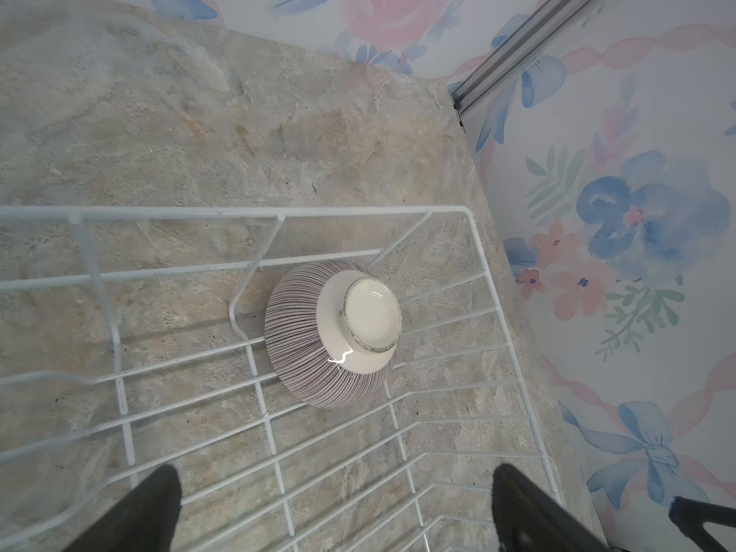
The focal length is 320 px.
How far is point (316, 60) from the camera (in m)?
0.37
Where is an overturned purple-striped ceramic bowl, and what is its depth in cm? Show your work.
Pixel: (321, 350)
Edges: (265, 339), (401, 328)
Size in the image = √((401 − 265)² + (339 − 328)²) = 136 px
Physical size ≈ 9.5 cm
Depth = focal length × physical size ÷ size in the image = 320 × 9.5 ÷ 136 = 22.4 cm
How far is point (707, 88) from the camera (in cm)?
35.9
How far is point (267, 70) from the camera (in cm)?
32.8
